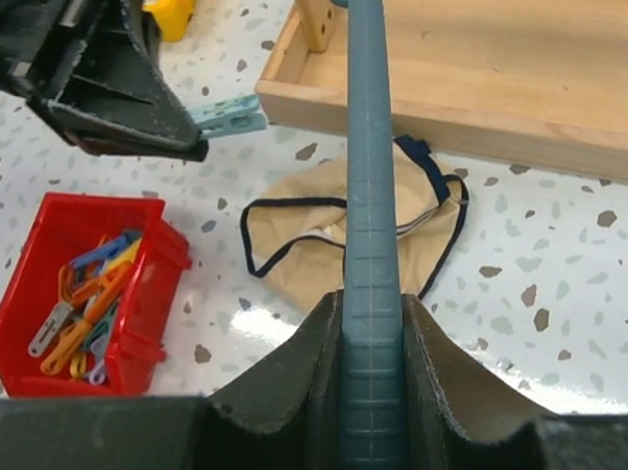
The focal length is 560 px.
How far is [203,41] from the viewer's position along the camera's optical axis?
0.675m

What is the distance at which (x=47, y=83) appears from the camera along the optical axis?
33.2 cm

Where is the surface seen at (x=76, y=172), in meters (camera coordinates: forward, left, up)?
(0.638, 0.257, 0.068)

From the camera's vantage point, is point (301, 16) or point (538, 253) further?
point (301, 16)

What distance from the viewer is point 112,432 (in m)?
0.035

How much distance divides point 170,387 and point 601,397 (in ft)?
1.207

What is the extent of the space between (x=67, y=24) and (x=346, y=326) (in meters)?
0.296

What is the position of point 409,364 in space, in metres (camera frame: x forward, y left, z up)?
(0.098, -0.017, -0.023)

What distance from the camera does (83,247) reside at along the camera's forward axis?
22.04 inches

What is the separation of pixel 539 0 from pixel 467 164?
0.214 metres

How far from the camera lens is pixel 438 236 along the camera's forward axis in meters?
0.494

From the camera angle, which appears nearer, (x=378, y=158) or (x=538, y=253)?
(x=378, y=158)

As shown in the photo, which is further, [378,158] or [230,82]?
[230,82]

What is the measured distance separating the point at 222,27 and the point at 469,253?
40.7 cm

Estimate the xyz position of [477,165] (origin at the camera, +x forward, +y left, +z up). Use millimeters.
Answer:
(523, -158, 67)

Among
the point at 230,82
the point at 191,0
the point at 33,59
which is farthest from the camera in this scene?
the point at 191,0

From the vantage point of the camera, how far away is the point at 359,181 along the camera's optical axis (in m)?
0.131

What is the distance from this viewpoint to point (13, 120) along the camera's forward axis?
695mm

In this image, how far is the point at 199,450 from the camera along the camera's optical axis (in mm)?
38

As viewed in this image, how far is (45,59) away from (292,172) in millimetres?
274

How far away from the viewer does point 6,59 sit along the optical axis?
348 mm

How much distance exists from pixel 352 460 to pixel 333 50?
1.859 feet

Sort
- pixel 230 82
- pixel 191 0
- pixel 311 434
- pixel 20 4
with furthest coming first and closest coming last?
pixel 191 0
pixel 230 82
pixel 20 4
pixel 311 434
